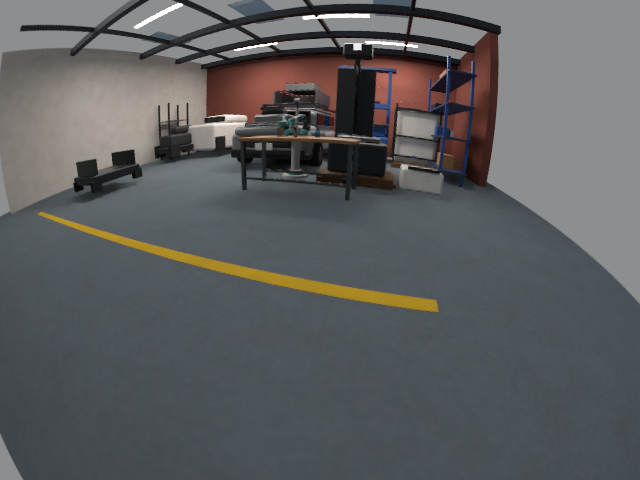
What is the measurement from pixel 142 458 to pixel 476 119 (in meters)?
8.729

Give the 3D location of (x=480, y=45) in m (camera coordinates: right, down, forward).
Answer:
(4.687, -5.679, 4.809)

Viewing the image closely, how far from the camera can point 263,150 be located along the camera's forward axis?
4.343 meters

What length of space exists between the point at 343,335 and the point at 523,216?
174.71 inches

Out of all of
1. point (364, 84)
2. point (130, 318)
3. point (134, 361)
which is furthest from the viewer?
point (364, 84)

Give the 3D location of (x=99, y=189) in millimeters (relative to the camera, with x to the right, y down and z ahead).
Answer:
(-4497, -1030, 3736)

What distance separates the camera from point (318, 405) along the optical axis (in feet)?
2.957

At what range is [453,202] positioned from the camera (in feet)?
12.972

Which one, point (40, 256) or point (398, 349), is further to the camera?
point (40, 256)

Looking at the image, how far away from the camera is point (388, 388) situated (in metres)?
0.977

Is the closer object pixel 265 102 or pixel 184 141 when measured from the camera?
pixel 184 141

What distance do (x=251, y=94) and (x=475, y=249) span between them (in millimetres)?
11163

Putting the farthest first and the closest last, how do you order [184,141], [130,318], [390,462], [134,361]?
[184,141], [130,318], [134,361], [390,462]

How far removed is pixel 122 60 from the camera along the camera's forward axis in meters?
5.349

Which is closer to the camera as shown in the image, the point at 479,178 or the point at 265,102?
the point at 479,178

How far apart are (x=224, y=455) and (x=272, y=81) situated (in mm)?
11826

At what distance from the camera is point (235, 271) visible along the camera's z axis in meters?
1.794

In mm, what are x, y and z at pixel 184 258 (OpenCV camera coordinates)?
(-1130, 154, 1910)

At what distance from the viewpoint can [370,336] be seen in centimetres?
128.3

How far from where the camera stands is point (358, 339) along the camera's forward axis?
1.263 metres

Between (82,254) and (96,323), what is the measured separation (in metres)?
1.308

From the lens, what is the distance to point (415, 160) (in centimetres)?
698.7

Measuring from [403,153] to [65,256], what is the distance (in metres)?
7.898
